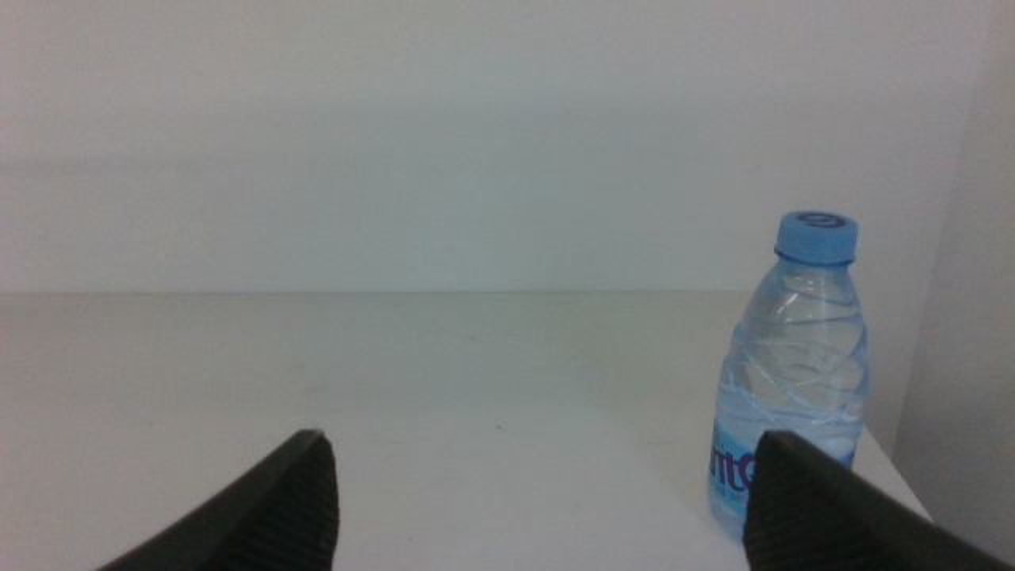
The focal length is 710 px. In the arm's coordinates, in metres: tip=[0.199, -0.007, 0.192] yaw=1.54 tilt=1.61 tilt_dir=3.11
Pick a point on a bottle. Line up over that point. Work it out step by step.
Bottle: at (795, 364)
Going straight down, the gripper lands: below the image
Gap right in the image ≈ 0.114 m
Gap up in the image ≈ 0.186 m
Image right, in the arm's axes = (cos(yaw), sin(yaw)) = (cos(1.54), sin(1.54)) = (0.031, 1.000)
Image up, in the arm's axes = (-sin(yaw), cos(yaw)) = (-1.000, 0.031)
Move = gap right × image right + gap up × image up = 0.114 × (0.031, 1.000) + 0.186 × (-1.000, 0.031) = (-0.182, 0.120) m
Target = tip + move = (0.199, -0.007) + (-0.182, 0.120) = (0.017, 0.113) m
Distance to move = √((-0.182)² + 0.120²) = 0.218 m
Already lined up (within 0.02 m)? 0.218 ≥ 0.02, so no
